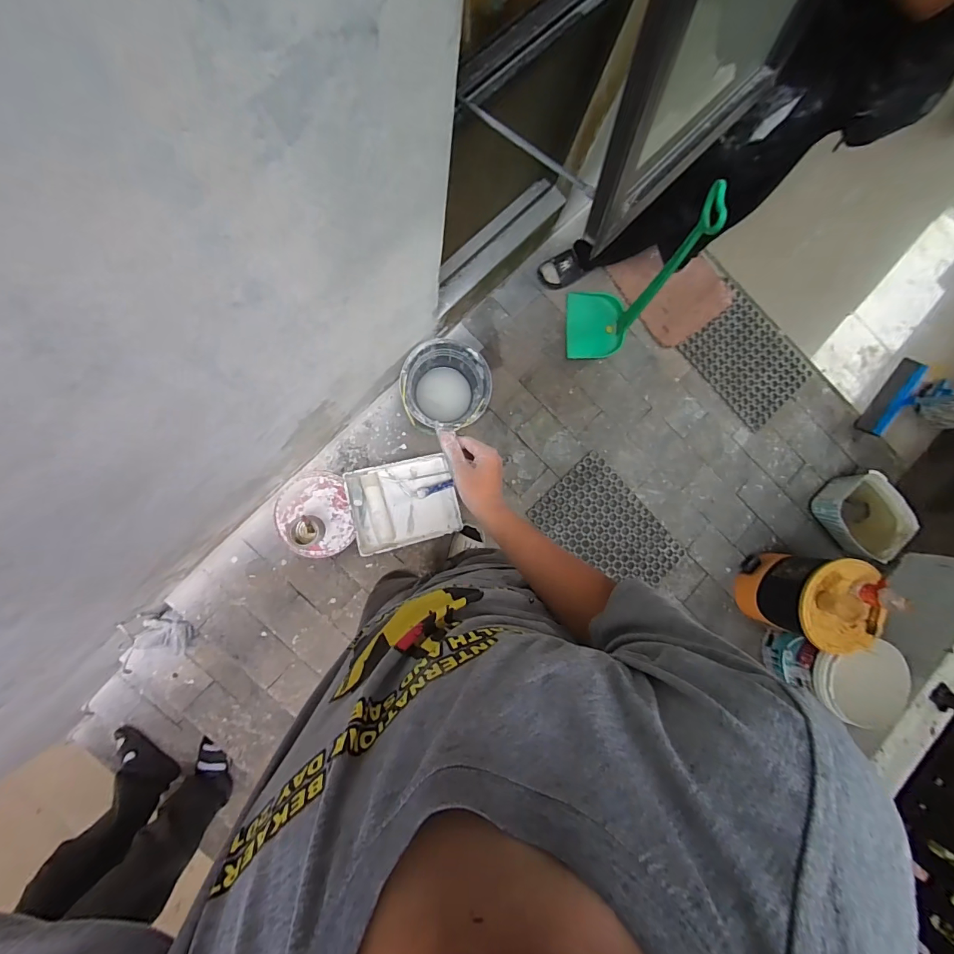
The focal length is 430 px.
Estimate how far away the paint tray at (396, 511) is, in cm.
144.9
